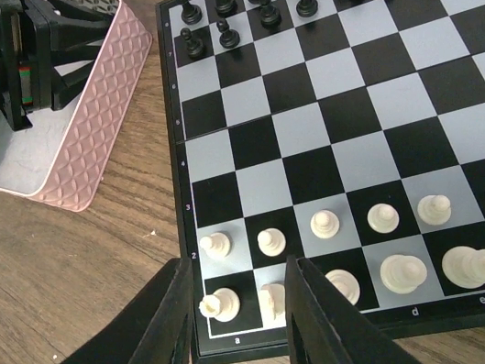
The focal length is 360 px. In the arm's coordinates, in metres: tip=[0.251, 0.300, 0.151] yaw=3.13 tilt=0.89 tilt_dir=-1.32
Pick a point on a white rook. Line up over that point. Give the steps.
White rook: pixel (220, 303)
Where the gripper would land: (301, 294)
Offset right in the image ≈ -0.040 m
Offset up in the image ≈ -0.005 m
Image right, in the arm's axes = (cos(yaw), sin(yaw)) = (cos(3.13), sin(3.13)) = (-1.000, 0.012)
Image up, in the arm's axes = (-sin(yaw), cos(yaw)) = (-0.012, -1.000)
Move = offset right * image right + offset up * image up = -0.040 * (-1.000, 0.012) + (-0.005) * (-0.012, -1.000) = (0.040, 0.005) m
Target = tip + move = (0.251, 0.300) + (0.040, 0.005) = (0.291, 0.305) m
Distance to move = sqrt(0.040^2 + 0.005^2) = 0.040 m
Lined up already (within 0.02 m)? 0.040 >= 0.02, so no
